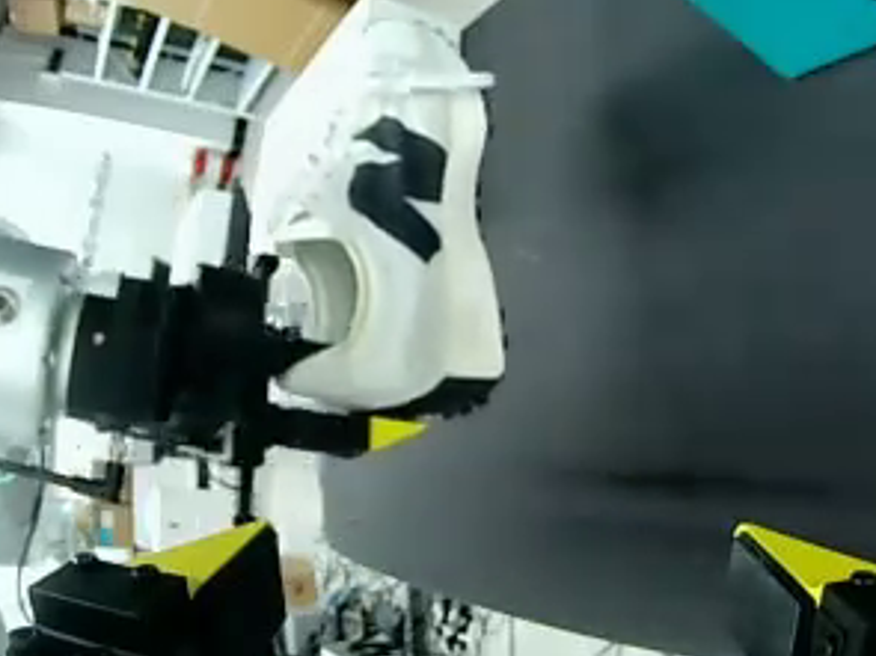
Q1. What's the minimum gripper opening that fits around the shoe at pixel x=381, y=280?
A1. Best guess: 11.7 cm.

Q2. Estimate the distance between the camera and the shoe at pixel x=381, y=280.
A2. Approximately 33.9 cm.

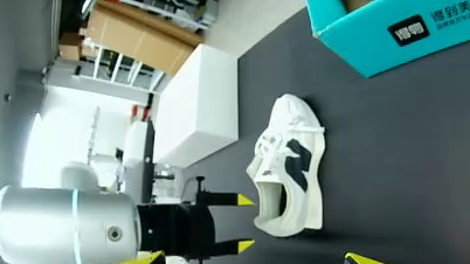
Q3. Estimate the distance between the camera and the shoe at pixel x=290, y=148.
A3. Approximately 44.3 cm.

